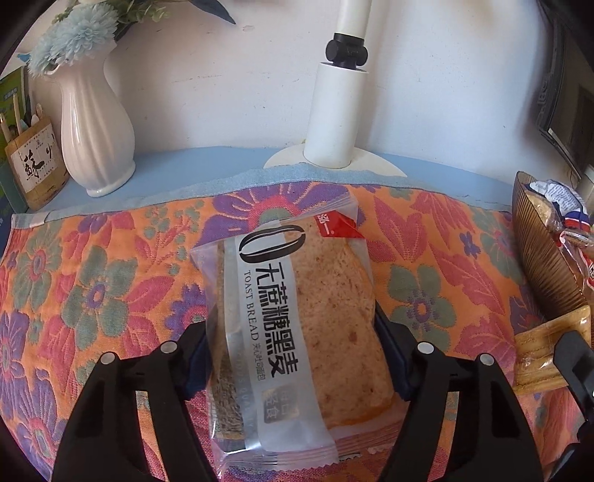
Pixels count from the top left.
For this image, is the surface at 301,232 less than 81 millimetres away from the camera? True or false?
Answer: False
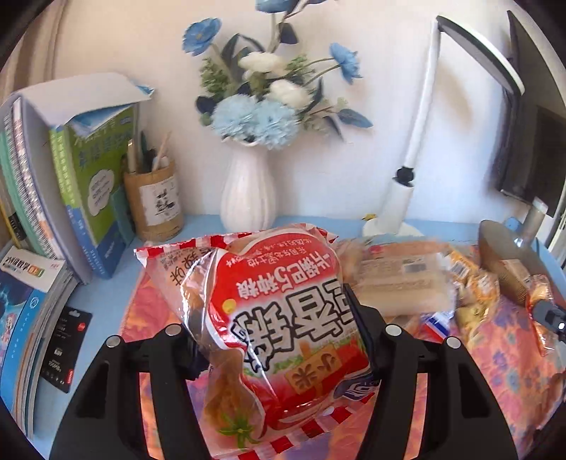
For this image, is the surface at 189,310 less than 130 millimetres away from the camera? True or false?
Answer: True
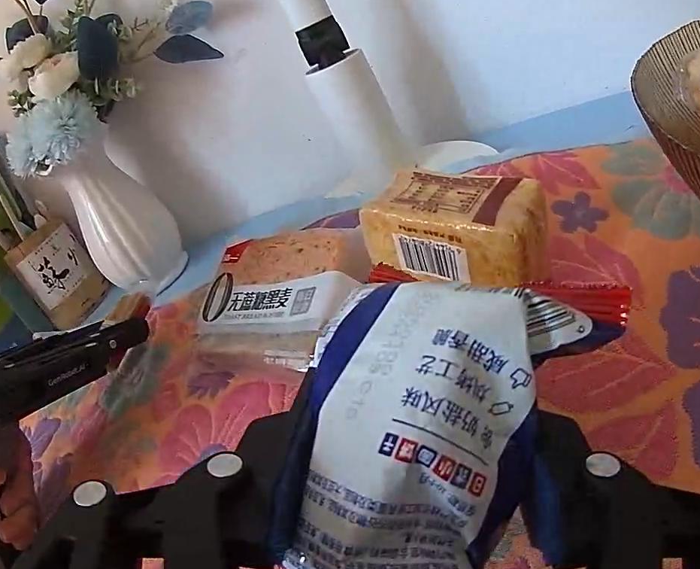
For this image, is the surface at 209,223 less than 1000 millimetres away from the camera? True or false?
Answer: True
